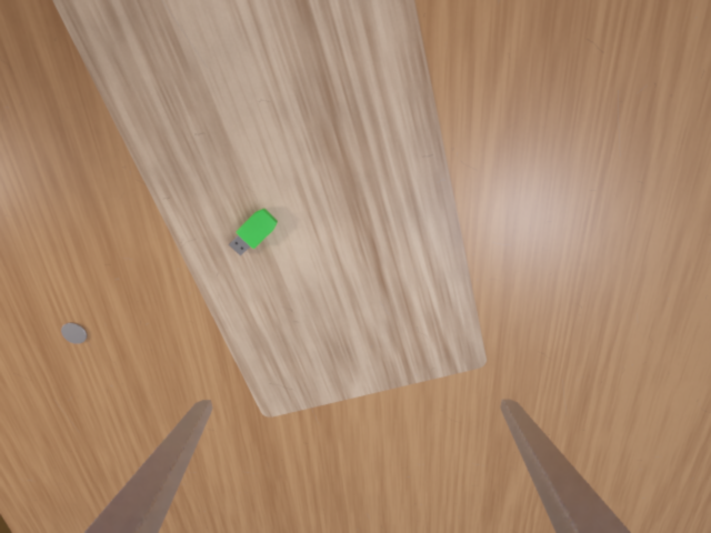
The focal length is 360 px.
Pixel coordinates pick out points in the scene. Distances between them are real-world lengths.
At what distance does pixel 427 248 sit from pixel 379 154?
0.08m

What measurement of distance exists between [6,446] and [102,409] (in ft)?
0.38

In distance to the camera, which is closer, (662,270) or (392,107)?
(392,107)

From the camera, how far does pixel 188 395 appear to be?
0.32 m

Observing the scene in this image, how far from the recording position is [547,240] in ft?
0.87

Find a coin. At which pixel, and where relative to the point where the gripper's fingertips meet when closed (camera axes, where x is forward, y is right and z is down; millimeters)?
(73, 332), offset (187, -233, 13)

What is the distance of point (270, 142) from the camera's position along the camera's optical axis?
0.24m

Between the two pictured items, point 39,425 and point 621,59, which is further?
point 39,425

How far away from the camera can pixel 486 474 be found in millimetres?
354

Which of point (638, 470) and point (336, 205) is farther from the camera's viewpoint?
point (638, 470)

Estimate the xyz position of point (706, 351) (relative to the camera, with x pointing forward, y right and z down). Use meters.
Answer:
(0.300, 0.294, 0.071)

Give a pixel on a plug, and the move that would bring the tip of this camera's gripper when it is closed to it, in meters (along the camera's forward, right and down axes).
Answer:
(253,231), offset (0.147, -0.073, -0.067)

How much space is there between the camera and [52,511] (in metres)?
0.38

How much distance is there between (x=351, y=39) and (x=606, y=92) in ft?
0.54

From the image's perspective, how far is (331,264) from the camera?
273 mm

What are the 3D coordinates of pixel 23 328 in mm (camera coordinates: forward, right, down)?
(296, -275, 51)

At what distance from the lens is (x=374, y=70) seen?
225 millimetres

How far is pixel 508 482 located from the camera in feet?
1.17

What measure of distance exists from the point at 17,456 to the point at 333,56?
466 mm
